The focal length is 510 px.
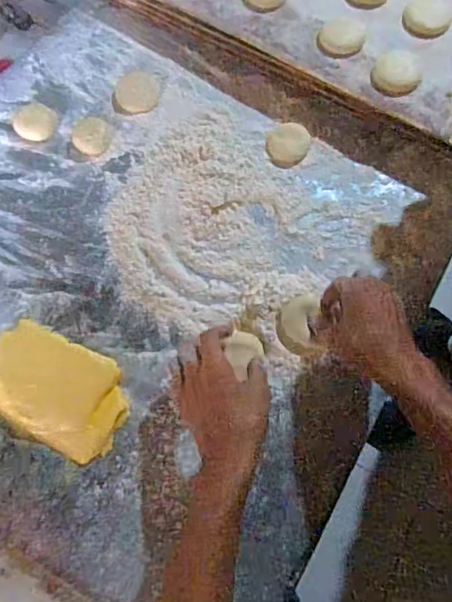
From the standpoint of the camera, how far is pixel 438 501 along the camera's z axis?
458 mm

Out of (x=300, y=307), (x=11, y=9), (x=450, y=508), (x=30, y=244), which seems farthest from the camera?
(x=11, y=9)

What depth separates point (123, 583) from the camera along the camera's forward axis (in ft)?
1.618

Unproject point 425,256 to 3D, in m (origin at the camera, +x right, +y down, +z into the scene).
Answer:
(0.237, -0.055, 0.598)

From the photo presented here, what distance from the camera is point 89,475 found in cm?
52.4

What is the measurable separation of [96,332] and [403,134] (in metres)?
0.438

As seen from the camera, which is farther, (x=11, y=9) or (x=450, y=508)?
(x=11, y=9)

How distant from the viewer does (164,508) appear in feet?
1.685

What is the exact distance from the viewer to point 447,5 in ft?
2.182

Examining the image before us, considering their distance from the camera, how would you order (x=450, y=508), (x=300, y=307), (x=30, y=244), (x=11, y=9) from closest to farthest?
(x=450, y=508)
(x=300, y=307)
(x=30, y=244)
(x=11, y=9)

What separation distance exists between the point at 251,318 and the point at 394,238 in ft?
0.668

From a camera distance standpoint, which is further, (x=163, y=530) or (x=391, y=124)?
(x=391, y=124)

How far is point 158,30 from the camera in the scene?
28.36 inches

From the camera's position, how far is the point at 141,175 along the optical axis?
638 mm

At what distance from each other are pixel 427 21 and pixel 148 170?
42.8 centimetres

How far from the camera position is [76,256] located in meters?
0.607

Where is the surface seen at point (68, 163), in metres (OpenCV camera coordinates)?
(-0.203, -0.180, 0.653)

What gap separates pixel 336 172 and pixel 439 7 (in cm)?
28.1

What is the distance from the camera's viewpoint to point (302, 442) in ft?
1.747

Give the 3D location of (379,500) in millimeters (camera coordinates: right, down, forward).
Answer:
(144, 186, 489)

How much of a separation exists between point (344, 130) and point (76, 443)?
0.492 m

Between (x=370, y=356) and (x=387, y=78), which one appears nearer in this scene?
(x=370, y=356)

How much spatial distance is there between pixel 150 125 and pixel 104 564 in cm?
50.9
